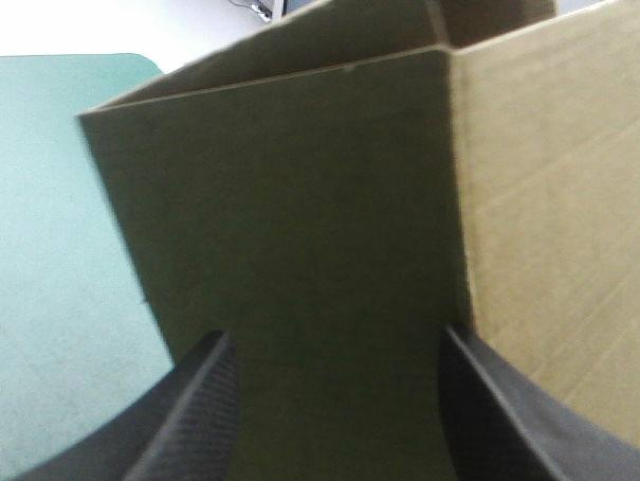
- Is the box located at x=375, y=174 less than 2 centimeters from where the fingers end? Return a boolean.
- false
